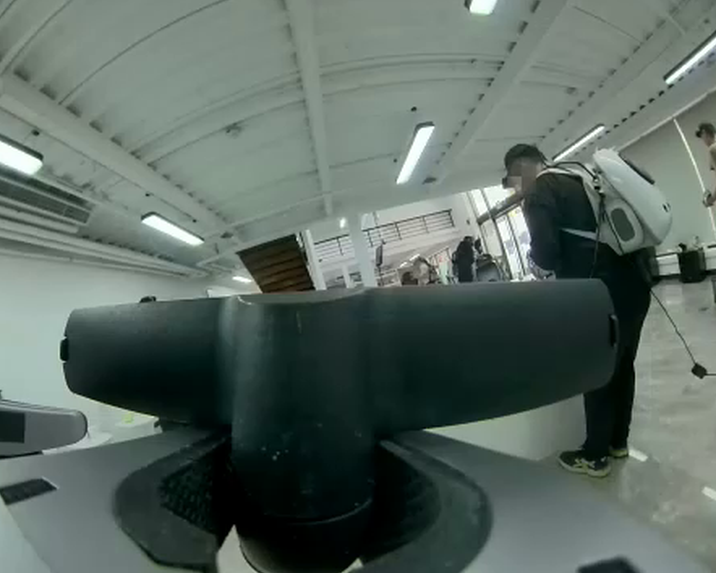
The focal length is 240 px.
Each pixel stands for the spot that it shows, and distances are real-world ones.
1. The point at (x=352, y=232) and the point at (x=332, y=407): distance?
That's roughly 420 centimeters.
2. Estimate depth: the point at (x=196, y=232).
It's roughly 298 centimeters from the lens.
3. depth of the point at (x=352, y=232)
It's roughly 417 centimeters from the lens.
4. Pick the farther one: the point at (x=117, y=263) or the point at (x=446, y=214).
I'd go with the point at (x=446, y=214).
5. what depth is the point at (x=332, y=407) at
8 centimeters, roughly.
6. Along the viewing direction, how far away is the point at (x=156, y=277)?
I'd say 342 centimeters.
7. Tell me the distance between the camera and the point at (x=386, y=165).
That's 329 centimeters.
